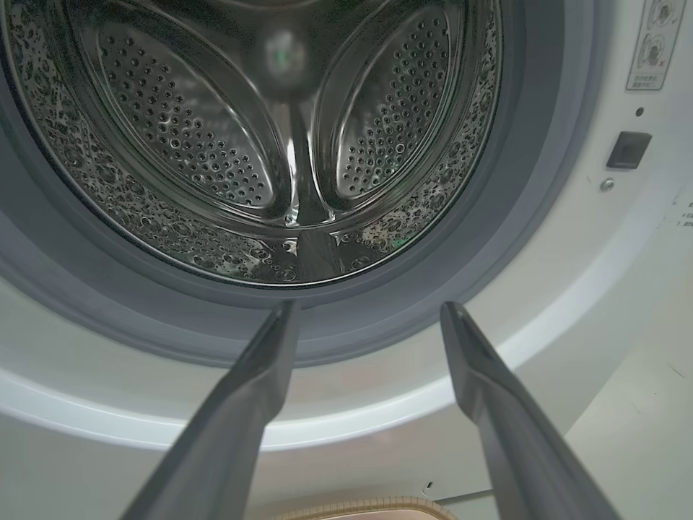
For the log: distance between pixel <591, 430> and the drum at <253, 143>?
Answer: Approx. 69.6cm
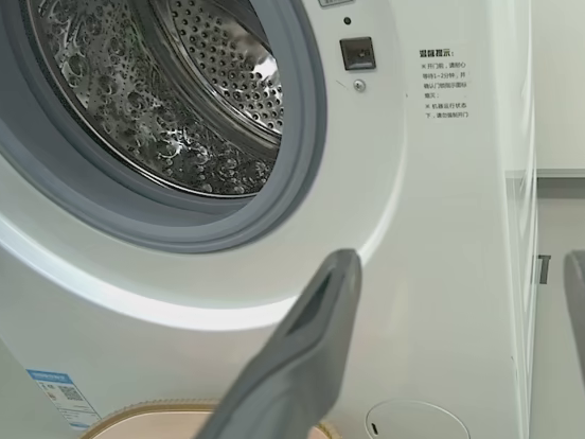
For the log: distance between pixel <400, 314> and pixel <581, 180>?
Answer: Approx. 82.1cm
